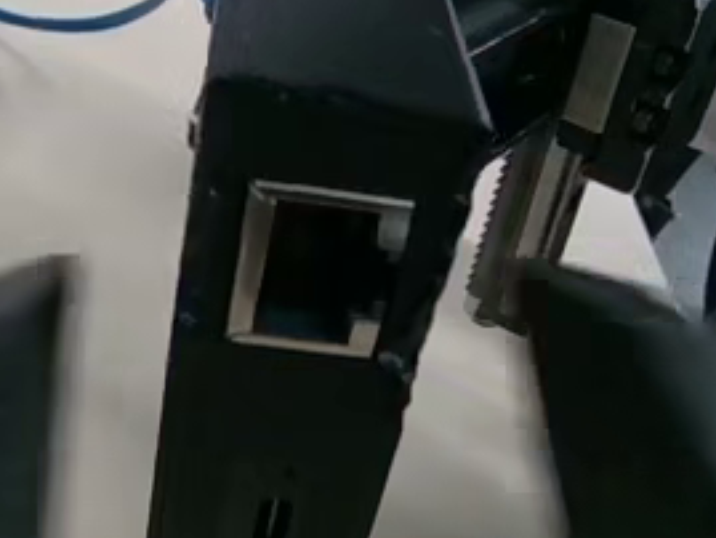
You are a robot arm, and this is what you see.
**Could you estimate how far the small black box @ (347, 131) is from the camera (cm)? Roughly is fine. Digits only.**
8

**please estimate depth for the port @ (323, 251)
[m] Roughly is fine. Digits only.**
0.09

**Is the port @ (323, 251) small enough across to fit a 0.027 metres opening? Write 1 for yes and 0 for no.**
1

